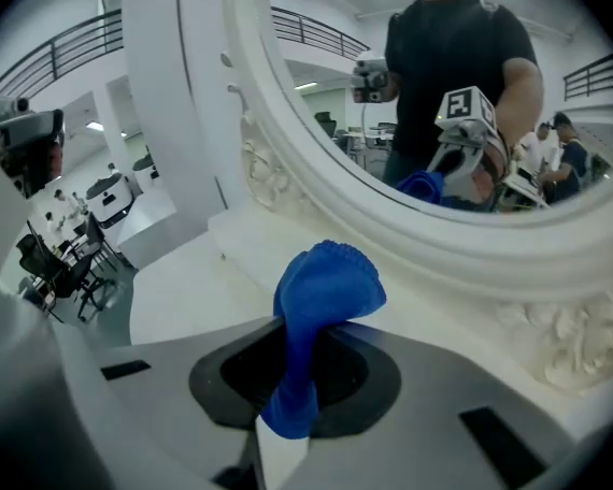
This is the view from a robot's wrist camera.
### Am I right that the blue cloth near x=319, y=289 is closer to the camera than the spot at x=171, y=139, or not? Format: JSON
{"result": true}

### Taking the spot at x=361, y=304 as the reference, how far behind it is the spot at x=341, y=242 in depth? Use centimetres. Format: JSON
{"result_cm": 14.3}

### How much is the distance from the blue cloth near x=319, y=289 to the spot at x=413, y=291? Use centimetres. Format: JSON
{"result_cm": 15.5}

### What depth would a depth sensor at the camera report for the spot at x=388, y=254? Use centimetres. Format: JSON
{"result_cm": 16.9}

### Is the spot at x=362, y=226 in excess of 7.4 centimetres from the lens? Format: JSON
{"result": true}

### Less than 30 centimetres from the camera: is that where the spot at x=390, y=310 is? Format: JSON
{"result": true}

